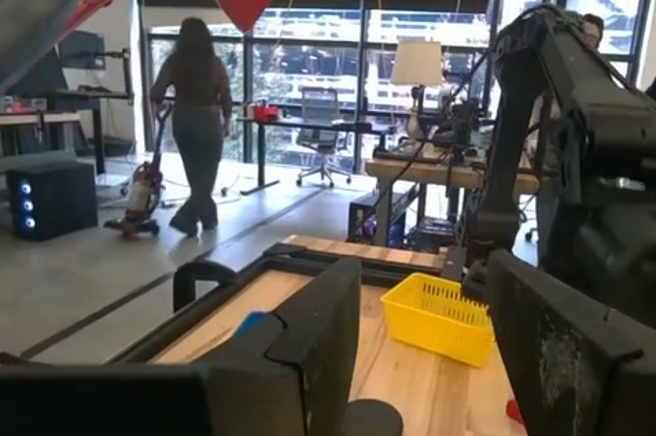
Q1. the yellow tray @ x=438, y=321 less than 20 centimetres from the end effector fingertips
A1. No.

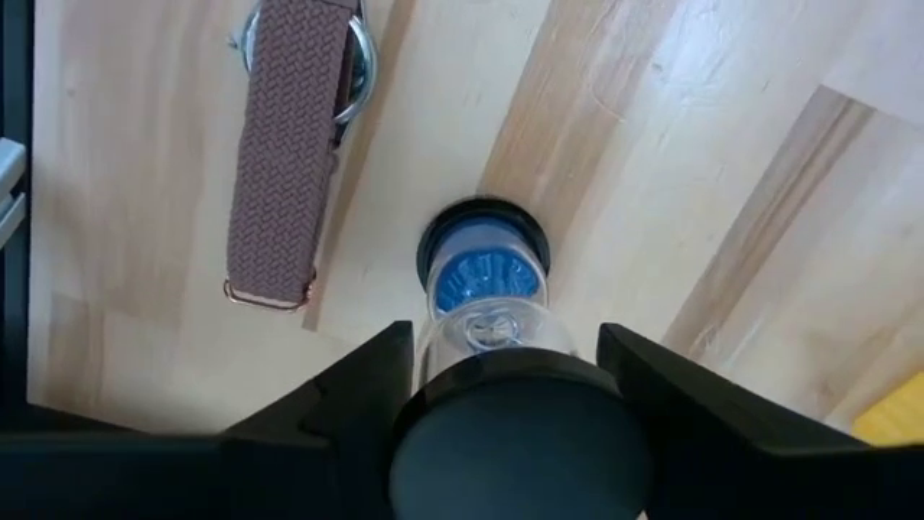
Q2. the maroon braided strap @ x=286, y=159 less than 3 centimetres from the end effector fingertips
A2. No.

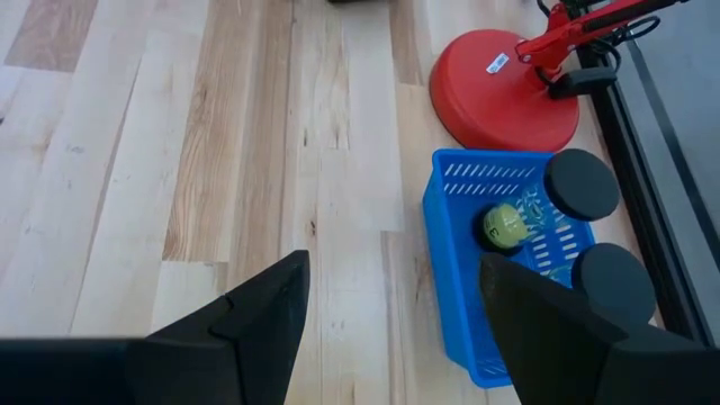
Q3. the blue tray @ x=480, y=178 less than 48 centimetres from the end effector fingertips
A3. Yes.

